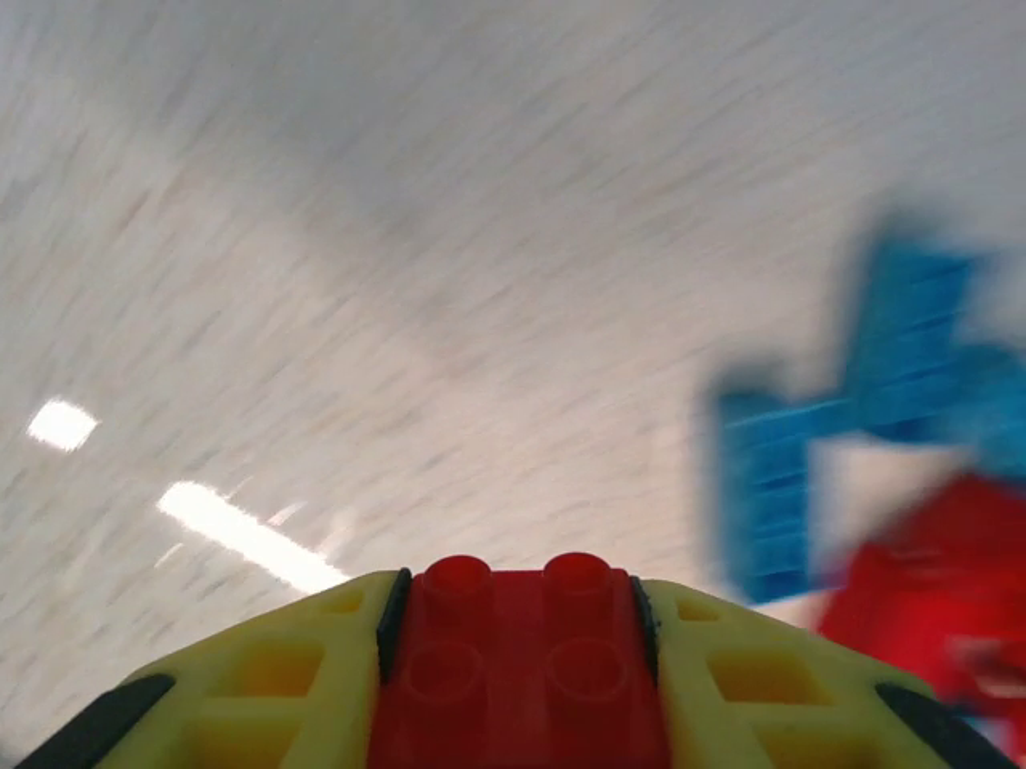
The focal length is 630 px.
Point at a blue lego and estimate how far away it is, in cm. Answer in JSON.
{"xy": [763, 436], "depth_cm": 18.3}
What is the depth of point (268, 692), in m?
0.070
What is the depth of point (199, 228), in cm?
16.0
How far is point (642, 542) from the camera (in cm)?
20.7
